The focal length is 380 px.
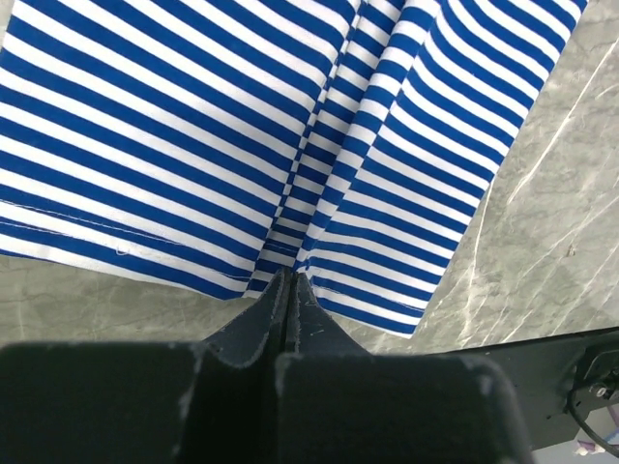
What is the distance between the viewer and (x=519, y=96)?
181mm

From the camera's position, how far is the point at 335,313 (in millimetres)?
196

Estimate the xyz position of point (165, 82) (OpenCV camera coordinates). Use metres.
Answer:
(-0.050, -0.054, 0.133)

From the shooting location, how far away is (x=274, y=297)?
0.112 m

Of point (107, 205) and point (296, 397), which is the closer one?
point (296, 397)

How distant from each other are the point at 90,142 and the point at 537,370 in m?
0.341

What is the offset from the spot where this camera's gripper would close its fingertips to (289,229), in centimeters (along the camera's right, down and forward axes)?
(-0.2, -2.0, 2.2)

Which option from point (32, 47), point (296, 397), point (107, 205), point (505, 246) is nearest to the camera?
point (296, 397)

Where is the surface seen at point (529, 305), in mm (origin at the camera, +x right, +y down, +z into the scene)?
(157, 51, 266)

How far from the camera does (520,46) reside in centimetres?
17.1

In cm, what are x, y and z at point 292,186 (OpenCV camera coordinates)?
(-0.7, -2.1, 16.4)

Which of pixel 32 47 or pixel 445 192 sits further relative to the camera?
pixel 445 192

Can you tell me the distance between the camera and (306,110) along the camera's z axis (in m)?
0.151

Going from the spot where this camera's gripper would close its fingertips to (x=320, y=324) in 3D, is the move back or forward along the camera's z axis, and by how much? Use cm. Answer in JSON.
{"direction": "back", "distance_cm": 5.8}

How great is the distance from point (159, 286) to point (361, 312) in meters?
0.101

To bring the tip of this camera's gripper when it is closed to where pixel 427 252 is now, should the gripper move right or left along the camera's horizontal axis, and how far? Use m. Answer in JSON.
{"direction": "right", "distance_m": 0.068}

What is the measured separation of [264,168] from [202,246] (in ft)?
0.136

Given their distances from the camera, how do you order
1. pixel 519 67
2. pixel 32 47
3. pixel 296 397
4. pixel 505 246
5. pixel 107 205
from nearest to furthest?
pixel 296 397 < pixel 32 47 < pixel 107 205 < pixel 519 67 < pixel 505 246

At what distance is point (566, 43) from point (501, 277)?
0.445 feet

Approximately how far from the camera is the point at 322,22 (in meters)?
0.140

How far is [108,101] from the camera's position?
130mm

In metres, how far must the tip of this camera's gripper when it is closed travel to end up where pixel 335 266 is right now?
0.041

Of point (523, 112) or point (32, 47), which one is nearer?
point (32, 47)

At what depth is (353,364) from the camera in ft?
0.108

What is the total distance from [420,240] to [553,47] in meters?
0.110

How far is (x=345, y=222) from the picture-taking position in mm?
178

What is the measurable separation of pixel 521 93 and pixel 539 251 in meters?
0.114
